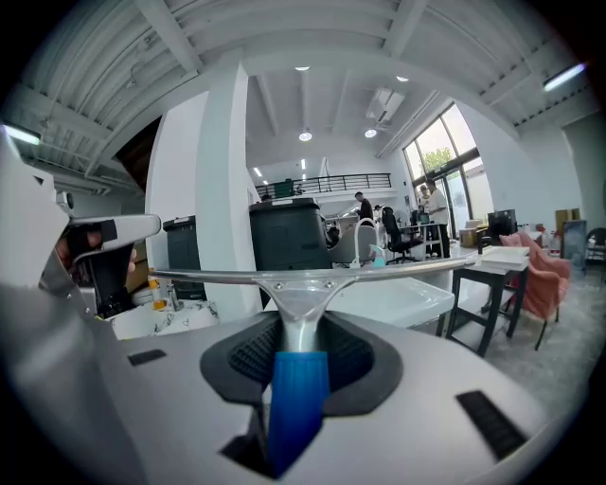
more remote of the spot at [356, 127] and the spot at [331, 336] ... the spot at [356, 127]
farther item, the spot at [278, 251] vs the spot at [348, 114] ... the spot at [348, 114]
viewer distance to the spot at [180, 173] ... 1.20 metres
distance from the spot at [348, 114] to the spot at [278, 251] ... 6.07 metres
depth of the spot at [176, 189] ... 1.16 metres
